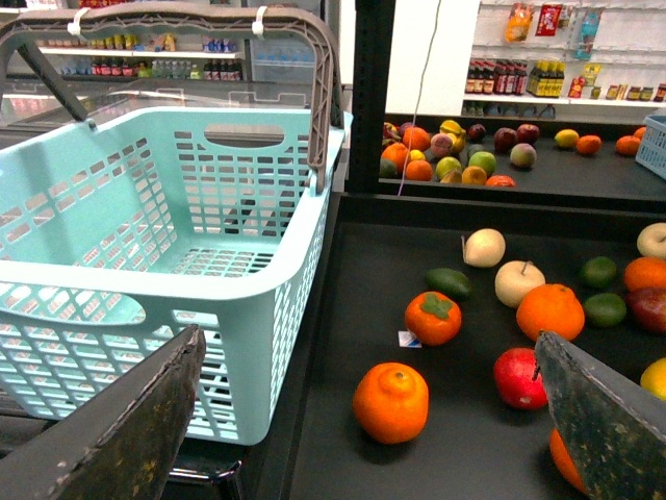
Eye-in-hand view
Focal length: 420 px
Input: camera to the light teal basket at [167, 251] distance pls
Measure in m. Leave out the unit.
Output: 0.577
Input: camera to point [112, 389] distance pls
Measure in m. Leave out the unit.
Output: 0.075
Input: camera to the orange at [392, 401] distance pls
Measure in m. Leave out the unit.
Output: 0.477
